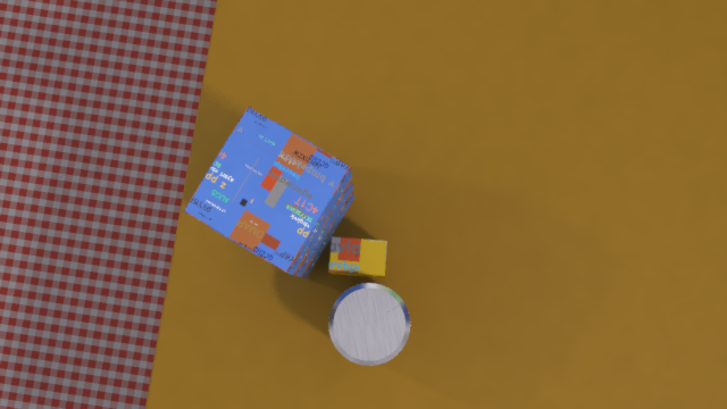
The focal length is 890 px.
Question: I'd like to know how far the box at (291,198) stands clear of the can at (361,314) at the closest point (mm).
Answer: 37 mm.

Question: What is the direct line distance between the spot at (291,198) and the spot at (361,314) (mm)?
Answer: 134 mm.

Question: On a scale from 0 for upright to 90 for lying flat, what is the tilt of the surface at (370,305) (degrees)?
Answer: 90 deg.

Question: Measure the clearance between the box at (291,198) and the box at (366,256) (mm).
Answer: 5 mm.

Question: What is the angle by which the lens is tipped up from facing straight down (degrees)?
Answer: 6 deg.

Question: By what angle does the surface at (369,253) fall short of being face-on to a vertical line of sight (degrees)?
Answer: 0 deg.

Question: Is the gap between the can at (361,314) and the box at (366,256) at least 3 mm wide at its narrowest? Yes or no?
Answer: Yes.

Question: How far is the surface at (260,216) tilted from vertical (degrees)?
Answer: 90 deg.

